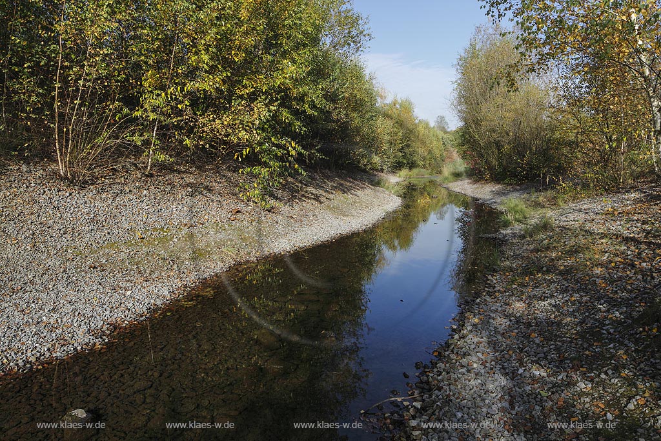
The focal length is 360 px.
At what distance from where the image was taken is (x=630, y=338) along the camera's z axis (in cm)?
763

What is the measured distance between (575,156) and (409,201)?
17.8 metres

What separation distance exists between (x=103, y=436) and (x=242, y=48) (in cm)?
1698

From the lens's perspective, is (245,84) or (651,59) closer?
(651,59)

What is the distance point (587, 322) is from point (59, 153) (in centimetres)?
1958

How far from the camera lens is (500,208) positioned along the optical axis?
3062 cm

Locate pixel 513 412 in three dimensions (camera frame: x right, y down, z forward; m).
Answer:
(3.26, 3.41, 6.34)

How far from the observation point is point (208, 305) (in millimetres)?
11094

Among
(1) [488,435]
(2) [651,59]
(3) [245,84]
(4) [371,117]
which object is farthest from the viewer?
(4) [371,117]

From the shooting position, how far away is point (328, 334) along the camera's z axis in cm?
992

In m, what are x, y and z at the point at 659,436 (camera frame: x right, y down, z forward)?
(4.80, 3.16, 5.20)

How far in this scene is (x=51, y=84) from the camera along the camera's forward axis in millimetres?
14938

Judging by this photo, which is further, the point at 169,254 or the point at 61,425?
the point at 169,254

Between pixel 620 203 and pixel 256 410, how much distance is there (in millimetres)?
20403

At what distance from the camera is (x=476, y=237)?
69.6ft

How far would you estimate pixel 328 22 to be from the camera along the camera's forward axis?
102 feet

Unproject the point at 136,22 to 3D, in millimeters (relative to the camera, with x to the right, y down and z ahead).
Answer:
(-8302, -8454, 15250)

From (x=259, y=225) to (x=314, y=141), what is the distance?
14.6m

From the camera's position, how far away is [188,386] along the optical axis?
290 inches

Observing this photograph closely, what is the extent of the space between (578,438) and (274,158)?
713 inches

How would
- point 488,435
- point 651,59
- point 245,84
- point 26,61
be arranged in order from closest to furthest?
point 488,435
point 651,59
point 26,61
point 245,84

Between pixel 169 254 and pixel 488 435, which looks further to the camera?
pixel 169 254

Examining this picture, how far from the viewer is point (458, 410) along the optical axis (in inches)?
257
